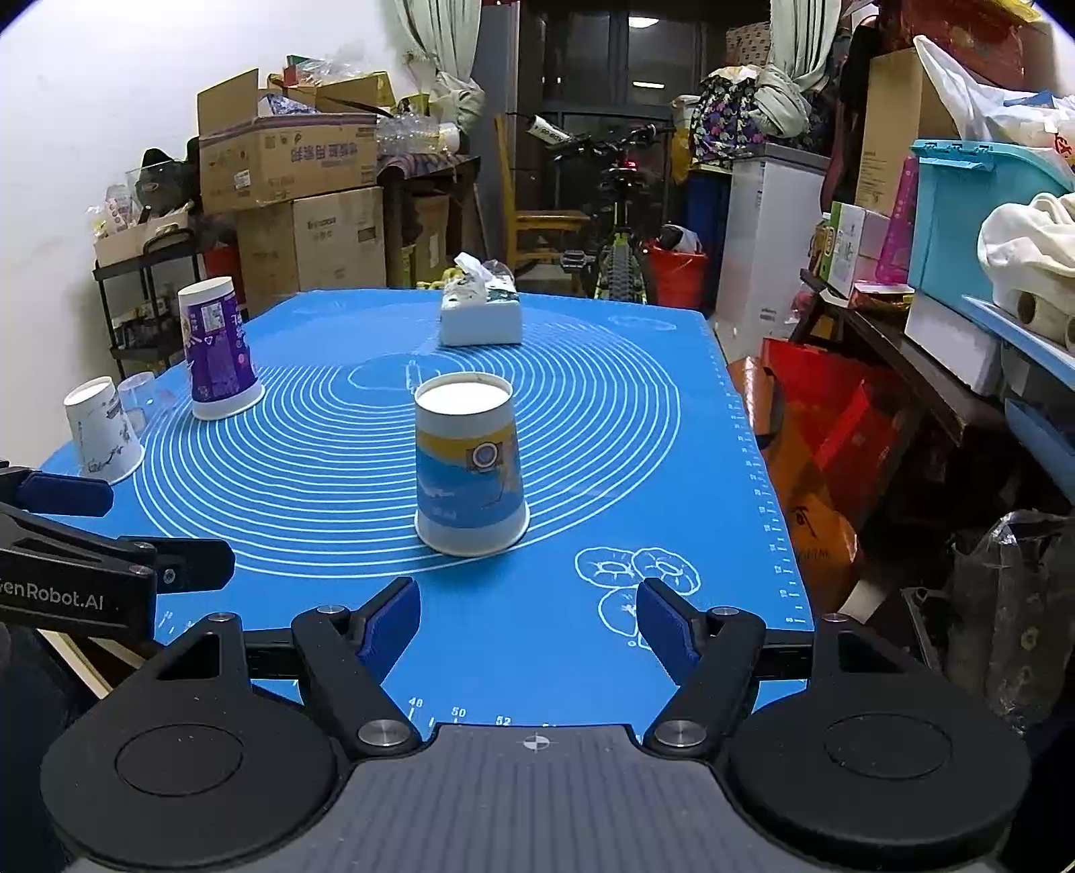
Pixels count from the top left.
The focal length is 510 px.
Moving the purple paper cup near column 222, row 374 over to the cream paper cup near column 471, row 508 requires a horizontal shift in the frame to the right.
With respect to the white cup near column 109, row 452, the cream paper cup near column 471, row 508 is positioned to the right in the frame.
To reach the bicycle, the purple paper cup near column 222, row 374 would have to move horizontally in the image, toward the right.
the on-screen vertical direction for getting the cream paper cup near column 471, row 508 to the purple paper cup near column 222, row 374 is up
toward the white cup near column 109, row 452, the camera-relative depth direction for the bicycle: closer
